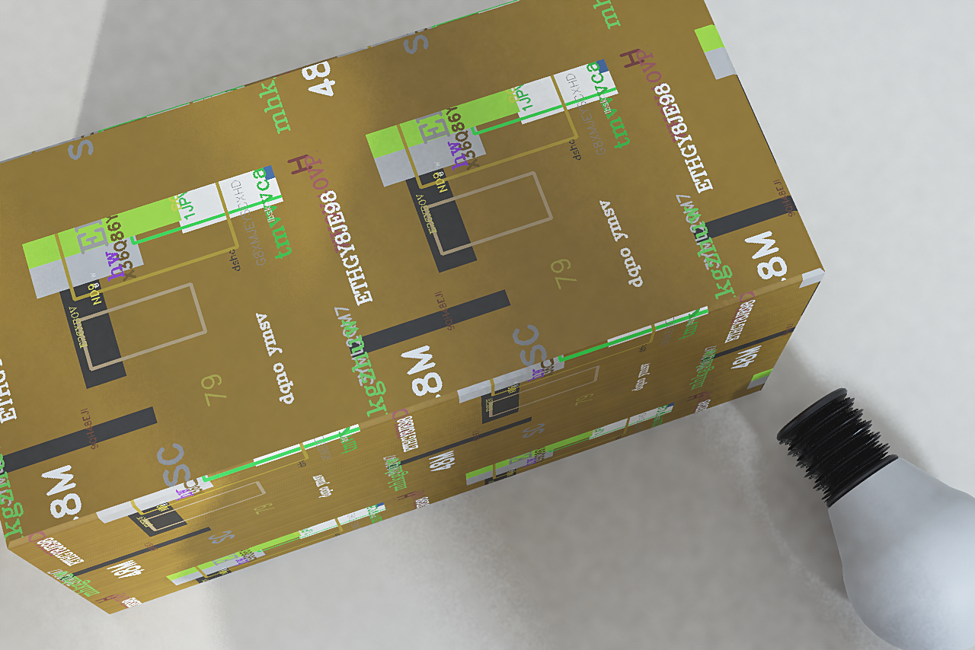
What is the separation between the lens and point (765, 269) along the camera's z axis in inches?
10.24

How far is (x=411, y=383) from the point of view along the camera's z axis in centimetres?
25.5

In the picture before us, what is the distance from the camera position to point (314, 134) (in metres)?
0.269

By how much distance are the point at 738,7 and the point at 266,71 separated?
0.343 ft

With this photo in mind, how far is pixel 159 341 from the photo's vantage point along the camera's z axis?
0.257 m

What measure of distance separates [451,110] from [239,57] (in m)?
0.097

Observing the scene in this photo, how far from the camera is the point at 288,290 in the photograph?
10.22 inches

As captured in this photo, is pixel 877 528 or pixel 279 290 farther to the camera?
pixel 877 528

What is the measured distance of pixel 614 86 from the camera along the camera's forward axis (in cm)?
27.1

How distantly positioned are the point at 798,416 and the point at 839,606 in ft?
0.133

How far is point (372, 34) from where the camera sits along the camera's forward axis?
1.158 feet

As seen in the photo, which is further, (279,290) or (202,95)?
(202,95)

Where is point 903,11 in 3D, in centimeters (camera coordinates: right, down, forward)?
(9.2, -6.9, 35.4)

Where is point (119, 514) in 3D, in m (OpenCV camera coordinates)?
(-0.058, 0.030, 0.251)

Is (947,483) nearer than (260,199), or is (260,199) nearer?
(260,199)

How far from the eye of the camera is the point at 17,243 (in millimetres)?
263

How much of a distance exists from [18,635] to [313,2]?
0.487 feet
